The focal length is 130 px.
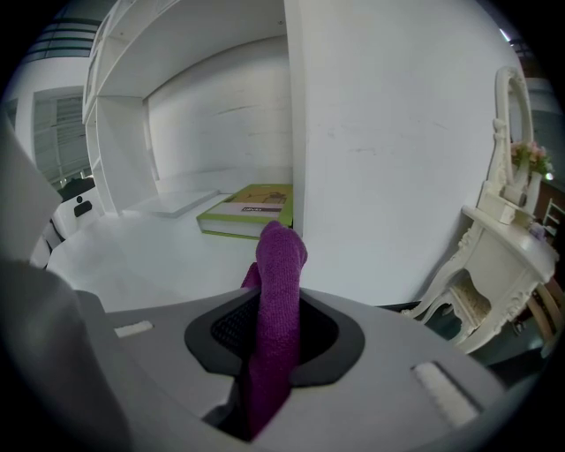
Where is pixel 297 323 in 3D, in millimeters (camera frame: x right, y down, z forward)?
(10, 62, 69)

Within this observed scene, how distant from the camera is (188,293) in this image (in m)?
0.114

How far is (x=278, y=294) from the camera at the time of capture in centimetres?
7.5

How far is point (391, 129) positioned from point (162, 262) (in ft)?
1.987

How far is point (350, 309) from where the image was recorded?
6.5cm

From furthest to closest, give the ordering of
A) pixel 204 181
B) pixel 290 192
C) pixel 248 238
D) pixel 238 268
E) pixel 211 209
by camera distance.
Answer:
pixel 204 181
pixel 290 192
pixel 211 209
pixel 248 238
pixel 238 268

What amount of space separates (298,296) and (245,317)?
3.7 centimetres

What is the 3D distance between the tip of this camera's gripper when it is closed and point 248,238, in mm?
106

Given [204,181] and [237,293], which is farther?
[204,181]

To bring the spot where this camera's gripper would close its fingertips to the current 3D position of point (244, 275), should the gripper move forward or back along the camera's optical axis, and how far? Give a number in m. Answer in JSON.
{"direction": "forward", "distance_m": 0.033}

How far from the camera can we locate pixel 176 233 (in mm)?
221

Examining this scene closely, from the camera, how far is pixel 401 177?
328 mm

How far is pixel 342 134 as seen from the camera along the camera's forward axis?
0.321 meters

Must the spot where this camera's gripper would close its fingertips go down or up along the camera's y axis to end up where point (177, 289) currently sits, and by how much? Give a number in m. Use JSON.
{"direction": "down", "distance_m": 0.022}

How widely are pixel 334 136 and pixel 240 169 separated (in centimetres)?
30.1

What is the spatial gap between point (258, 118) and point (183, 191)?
41.3cm

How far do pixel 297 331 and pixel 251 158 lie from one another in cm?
43.7

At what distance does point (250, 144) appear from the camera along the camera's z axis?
1.238ft

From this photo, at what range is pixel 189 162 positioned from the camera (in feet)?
1.450

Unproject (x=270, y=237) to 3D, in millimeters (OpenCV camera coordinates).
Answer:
(-8, 12, 99)

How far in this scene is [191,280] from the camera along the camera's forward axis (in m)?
0.130

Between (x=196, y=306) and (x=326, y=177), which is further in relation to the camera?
(x=326, y=177)

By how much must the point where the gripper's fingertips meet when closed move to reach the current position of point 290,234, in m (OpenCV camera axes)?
(0.014, -0.043, -0.006)

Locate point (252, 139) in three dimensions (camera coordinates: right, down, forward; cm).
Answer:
(-8.6, -25.3, 36.8)

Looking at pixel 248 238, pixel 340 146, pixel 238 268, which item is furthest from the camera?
pixel 340 146

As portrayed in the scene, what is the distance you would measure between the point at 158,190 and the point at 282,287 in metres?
0.766

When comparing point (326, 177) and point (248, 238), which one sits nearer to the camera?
point (248, 238)
